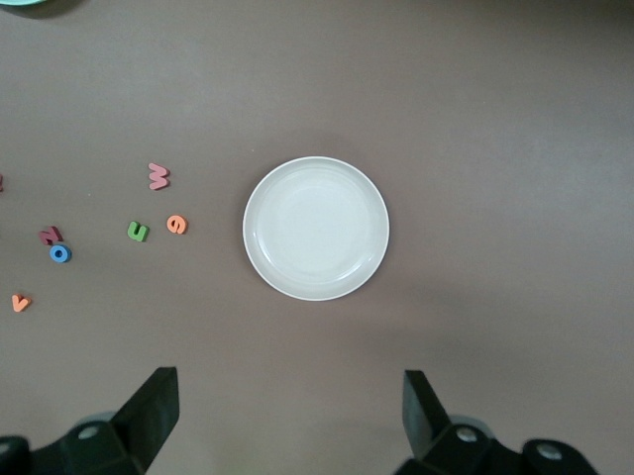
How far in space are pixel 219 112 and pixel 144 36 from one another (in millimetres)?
136

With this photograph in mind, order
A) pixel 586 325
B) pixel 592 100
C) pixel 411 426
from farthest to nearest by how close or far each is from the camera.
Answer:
1. pixel 586 325
2. pixel 592 100
3. pixel 411 426

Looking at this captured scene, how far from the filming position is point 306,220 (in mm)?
538

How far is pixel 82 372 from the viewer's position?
0.59 metres

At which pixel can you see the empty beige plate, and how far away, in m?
(317,227), 0.540 m

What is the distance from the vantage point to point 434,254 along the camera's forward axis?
552 mm

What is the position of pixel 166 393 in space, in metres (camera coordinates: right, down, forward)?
(-0.056, 0.056, 0.139)

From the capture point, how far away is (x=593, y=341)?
1.888 feet

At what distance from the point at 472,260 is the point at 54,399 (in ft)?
2.21

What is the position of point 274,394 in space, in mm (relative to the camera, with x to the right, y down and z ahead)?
(-69, 241, 593)

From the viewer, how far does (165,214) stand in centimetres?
54.1

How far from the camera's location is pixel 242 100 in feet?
1.68

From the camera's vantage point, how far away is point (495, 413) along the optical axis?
59.5cm

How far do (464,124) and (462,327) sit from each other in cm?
29.3

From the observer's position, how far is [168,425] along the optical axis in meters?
0.14

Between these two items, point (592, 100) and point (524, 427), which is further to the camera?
point (524, 427)

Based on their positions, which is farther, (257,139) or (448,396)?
(448,396)

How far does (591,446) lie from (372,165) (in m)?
0.57
